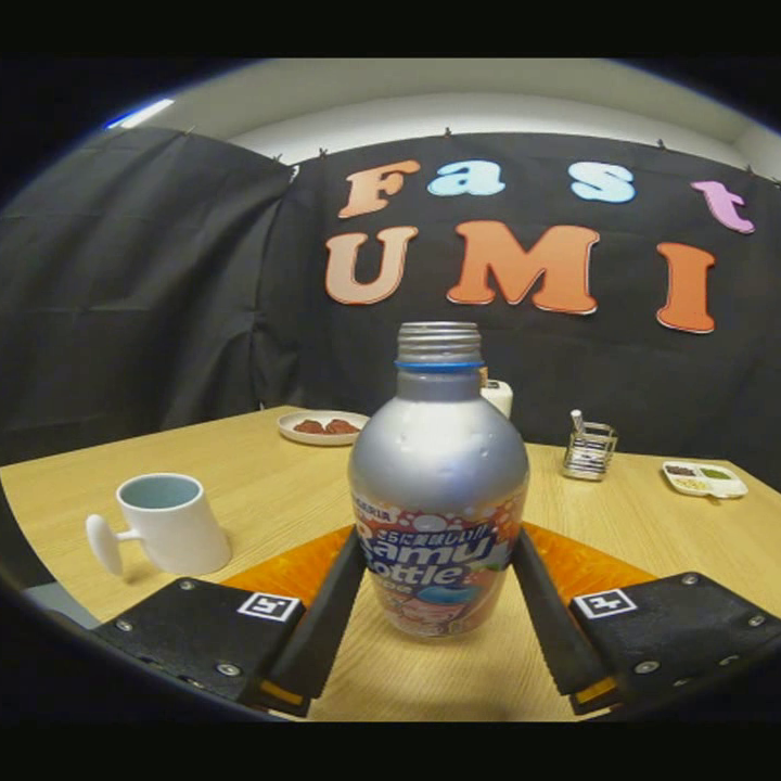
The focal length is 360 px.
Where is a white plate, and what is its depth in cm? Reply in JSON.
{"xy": [725, 489], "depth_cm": 42.7}
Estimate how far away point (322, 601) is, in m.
0.083
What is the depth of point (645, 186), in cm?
56.0
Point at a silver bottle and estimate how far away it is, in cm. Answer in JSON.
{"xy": [440, 459], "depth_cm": 10.0}
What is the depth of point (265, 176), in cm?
75.6
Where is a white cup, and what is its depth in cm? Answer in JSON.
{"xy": [170, 546], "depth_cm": 17.6}
